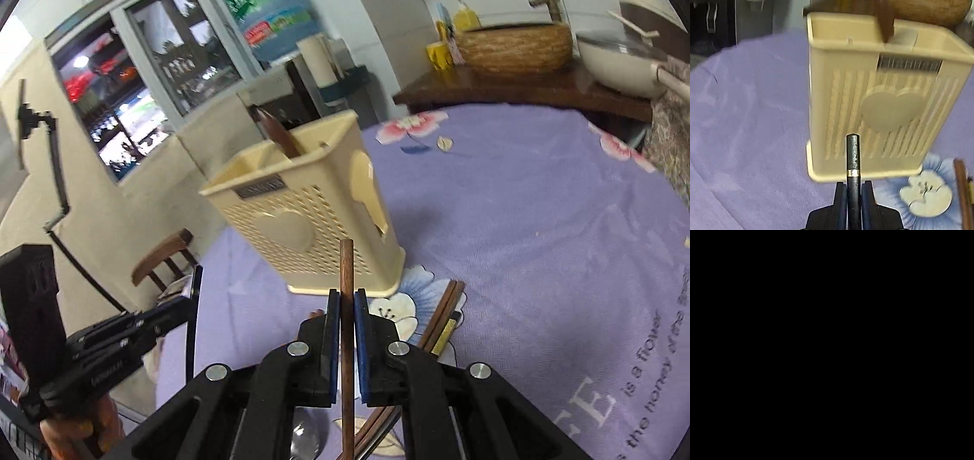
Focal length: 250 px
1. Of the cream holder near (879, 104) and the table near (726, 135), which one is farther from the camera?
table
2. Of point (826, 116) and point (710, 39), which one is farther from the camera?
point (710, 39)
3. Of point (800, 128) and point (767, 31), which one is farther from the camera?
point (767, 31)
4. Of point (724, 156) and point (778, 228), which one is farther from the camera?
point (724, 156)
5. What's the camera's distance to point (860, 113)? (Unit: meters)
0.203
